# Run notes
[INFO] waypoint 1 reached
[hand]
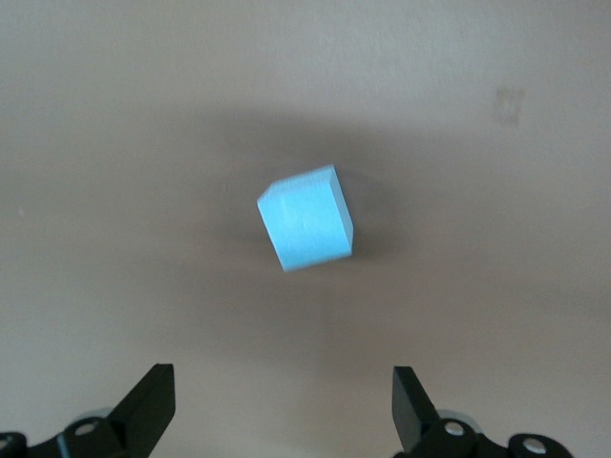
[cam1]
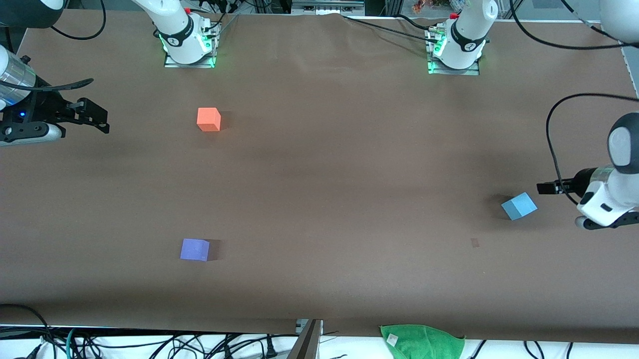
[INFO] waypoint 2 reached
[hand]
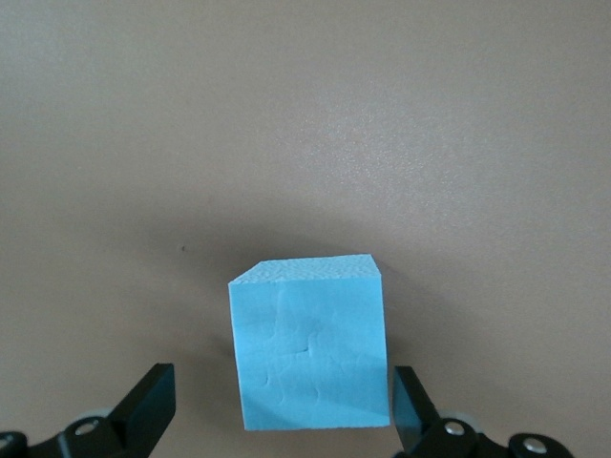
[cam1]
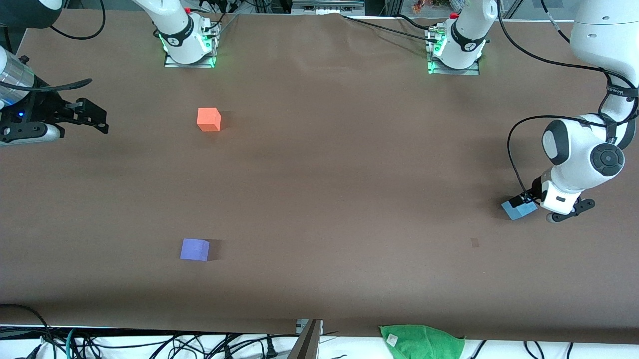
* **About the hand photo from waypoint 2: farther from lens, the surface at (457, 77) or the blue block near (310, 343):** the surface at (457, 77)
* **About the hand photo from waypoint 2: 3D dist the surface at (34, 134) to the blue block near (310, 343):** 19.1 cm
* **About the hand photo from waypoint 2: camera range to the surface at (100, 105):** 19.7 cm
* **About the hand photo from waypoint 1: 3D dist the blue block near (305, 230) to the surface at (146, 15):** 21.9 cm
